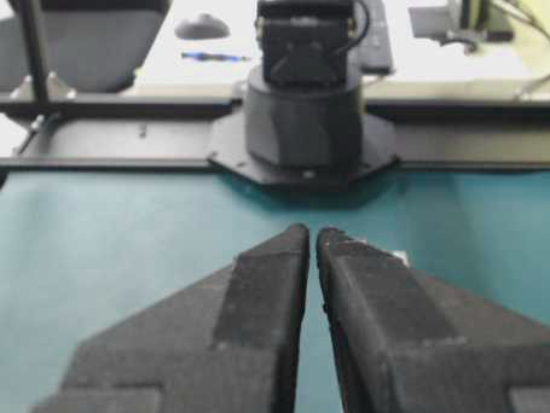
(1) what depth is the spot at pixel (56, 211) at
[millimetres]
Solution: 784 mm.
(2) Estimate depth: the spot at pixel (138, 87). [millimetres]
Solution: 1111 mm.
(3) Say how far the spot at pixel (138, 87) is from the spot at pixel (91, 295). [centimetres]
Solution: 51.5 cm.
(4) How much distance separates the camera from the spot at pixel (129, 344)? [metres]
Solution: 0.092 m.
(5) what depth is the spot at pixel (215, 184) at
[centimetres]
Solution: 82.5 cm.
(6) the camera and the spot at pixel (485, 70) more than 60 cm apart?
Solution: Yes.
